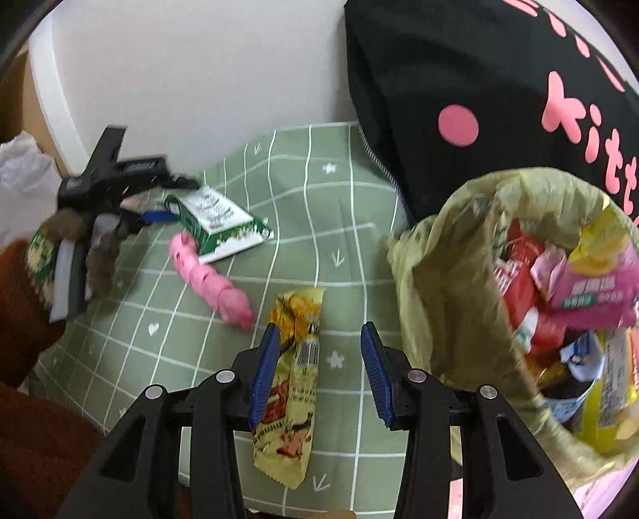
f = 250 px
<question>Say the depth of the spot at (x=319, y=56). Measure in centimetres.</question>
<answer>It's 20.9 cm away.</answer>
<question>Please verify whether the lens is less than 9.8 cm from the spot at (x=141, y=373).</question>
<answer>No</answer>
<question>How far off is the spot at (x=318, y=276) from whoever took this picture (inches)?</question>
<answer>Maybe 9.4 in.</answer>
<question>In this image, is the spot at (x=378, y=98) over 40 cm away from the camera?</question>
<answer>No</answer>
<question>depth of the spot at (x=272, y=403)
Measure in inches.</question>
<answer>The spot at (x=272, y=403) sits about 6.5 in away.</answer>
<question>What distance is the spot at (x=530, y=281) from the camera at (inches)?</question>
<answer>Depth: 4.0 in.</answer>
